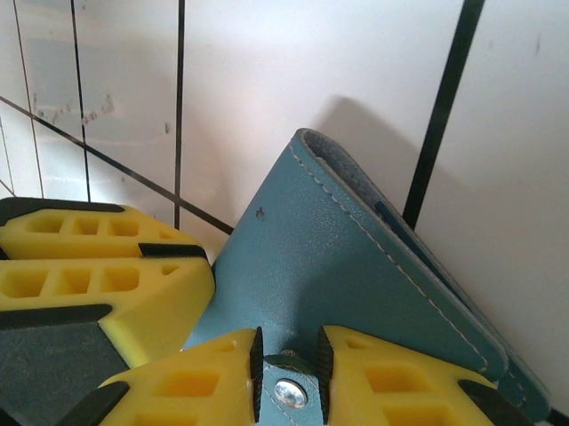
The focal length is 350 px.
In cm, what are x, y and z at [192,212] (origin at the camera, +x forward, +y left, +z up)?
(14.9, 3.9, 0.2)

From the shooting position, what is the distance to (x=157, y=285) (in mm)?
103

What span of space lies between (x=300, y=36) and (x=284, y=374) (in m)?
0.09

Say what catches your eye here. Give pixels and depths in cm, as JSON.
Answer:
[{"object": "wallet", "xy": [347, 257], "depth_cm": 8.0}]

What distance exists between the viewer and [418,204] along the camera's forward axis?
0.08 m

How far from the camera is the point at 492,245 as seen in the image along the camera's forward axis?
75mm

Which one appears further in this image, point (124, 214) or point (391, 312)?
point (124, 214)

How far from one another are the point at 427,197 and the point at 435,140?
0.043 feet

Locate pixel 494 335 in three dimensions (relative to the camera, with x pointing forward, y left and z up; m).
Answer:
(0.074, -0.045, -0.025)

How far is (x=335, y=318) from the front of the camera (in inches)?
3.39

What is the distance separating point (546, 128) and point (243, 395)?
7.7 centimetres

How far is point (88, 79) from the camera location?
189 mm

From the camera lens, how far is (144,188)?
173 millimetres

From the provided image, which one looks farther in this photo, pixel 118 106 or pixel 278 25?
pixel 118 106

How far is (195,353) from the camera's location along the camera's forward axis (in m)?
0.07

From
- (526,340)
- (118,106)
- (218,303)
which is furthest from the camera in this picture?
(118,106)

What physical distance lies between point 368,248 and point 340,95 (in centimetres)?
4.2

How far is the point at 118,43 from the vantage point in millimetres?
160
